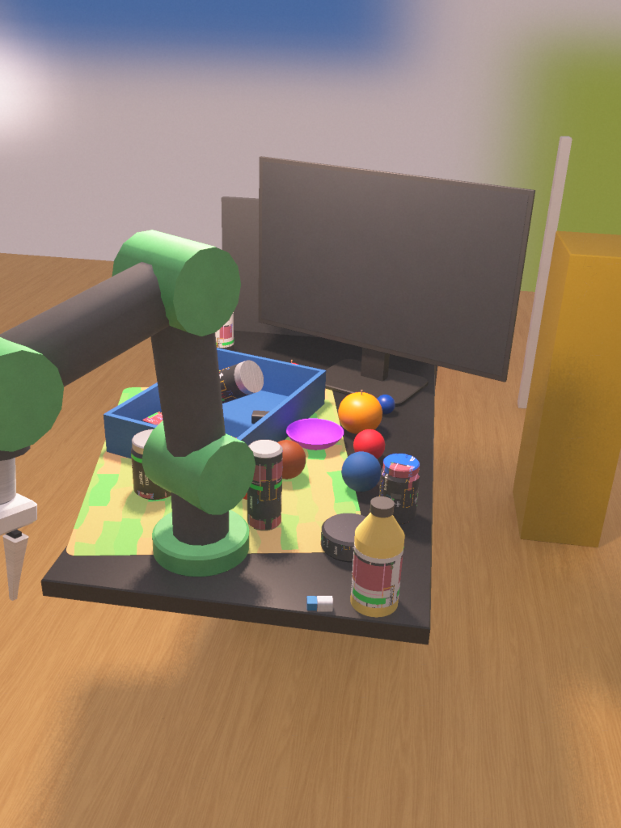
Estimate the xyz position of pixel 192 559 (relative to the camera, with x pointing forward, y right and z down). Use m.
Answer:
(1.084, -0.163, 0.199)

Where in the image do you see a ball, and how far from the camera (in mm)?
[369, 443], 1387 mm

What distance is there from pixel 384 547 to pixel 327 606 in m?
0.118

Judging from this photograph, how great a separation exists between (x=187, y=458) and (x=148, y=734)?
1.242m

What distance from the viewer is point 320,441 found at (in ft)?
4.831

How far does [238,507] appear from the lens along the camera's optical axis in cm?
126.6

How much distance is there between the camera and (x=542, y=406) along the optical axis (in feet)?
8.657

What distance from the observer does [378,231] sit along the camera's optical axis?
5.237 feet

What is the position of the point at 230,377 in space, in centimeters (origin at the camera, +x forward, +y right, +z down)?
(143.3, -14.6, -6.7)

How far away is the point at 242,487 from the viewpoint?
109.6 cm

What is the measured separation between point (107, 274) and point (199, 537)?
498.3 centimetres

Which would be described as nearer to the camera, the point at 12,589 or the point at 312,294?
the point at 12,589

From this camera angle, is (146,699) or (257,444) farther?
(146,699)

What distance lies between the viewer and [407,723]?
2.059 meters

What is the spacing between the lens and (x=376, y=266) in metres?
1.626

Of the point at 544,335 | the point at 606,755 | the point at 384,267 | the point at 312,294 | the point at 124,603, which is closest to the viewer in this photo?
the point at 124,603

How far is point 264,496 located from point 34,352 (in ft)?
1.563

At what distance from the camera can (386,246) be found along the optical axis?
1598mm

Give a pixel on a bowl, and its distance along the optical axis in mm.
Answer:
(314, 433), 1499 mm
